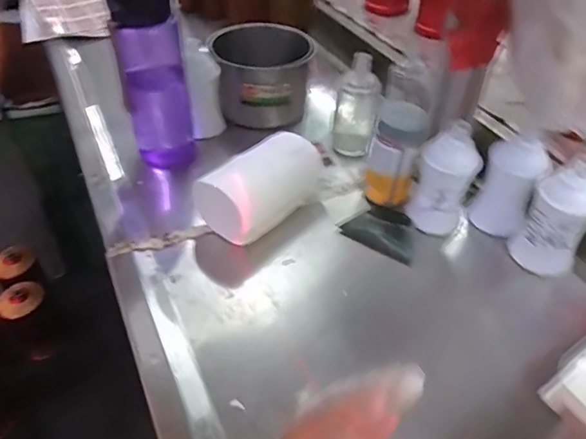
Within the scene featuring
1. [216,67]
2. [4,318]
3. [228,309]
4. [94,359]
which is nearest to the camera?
[228,309]

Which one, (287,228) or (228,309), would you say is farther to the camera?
(287,228)

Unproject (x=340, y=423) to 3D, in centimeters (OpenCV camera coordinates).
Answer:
(2.1, 9.0, 21.6)

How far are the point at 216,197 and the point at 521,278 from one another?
0.326 meters

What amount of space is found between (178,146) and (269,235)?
17.8 centimetres

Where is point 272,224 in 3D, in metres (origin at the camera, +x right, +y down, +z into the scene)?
(-0.021, 0.006, 0.518)

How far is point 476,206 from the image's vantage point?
1.746 feet

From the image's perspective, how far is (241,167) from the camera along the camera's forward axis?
0.506 m

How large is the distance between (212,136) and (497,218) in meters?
0.373

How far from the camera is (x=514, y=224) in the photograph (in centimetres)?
51.2

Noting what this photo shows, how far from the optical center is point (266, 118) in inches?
27.11

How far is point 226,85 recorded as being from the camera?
0.628 m

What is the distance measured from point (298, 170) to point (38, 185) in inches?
44.66

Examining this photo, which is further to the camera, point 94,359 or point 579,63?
point 94,359

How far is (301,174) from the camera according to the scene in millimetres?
531

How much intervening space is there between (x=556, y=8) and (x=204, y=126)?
1.418 ft

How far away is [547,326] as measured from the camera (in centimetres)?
50.5

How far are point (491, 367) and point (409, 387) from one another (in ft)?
1.146

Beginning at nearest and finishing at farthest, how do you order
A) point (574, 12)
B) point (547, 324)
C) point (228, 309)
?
1. point (574, 12)
2. point (228, 309)
3. point (547, 324)

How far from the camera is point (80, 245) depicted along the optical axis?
1522 millimetres

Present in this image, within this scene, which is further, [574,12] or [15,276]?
[15,276]

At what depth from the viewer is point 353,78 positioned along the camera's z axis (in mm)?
588

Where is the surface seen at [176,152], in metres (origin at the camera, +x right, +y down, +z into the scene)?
(-0.144, -0.083, 0.607)
